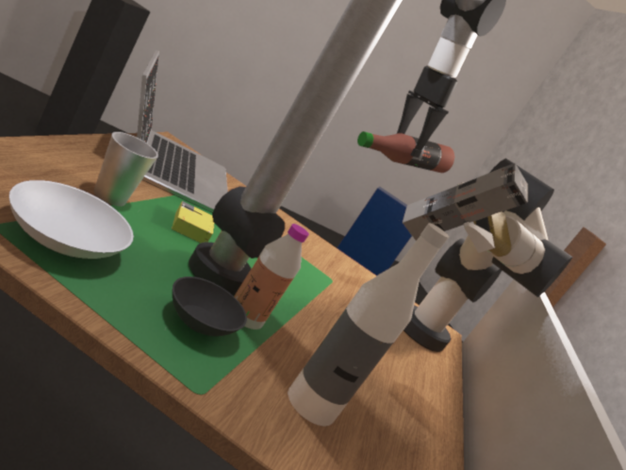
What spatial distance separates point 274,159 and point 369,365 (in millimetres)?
334

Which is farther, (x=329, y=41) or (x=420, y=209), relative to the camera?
(x=420, y=209)

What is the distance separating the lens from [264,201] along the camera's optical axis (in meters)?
0.862

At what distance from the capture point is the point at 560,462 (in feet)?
2.160

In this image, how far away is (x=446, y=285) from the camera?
117.9 cm

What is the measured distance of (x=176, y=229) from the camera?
999 mm

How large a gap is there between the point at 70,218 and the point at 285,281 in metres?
0.334

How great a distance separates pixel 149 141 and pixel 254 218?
55.9 cm

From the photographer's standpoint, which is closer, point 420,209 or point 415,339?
point 420,209

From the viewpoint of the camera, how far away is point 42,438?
150.0 centimetres

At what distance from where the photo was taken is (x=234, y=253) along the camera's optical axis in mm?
894

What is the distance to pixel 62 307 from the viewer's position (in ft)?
2.170

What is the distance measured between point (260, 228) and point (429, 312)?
50.3 cm

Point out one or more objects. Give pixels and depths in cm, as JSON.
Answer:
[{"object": "laptop", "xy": [174, 159], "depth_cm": 128.7}, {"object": "bottle", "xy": [403, 150], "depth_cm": 113.2}, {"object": "cup", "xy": [123, 168], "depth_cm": 91.8}, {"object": "bowl", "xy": [69, 220], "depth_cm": 82.4}]

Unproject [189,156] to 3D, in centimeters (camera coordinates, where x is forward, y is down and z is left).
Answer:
(136.6, -19.3, 30.4)

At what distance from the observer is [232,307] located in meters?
0.829

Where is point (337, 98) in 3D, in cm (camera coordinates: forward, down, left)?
(81.1, -19.8, -3.6)

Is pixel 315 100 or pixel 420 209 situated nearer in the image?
pixel 315 100
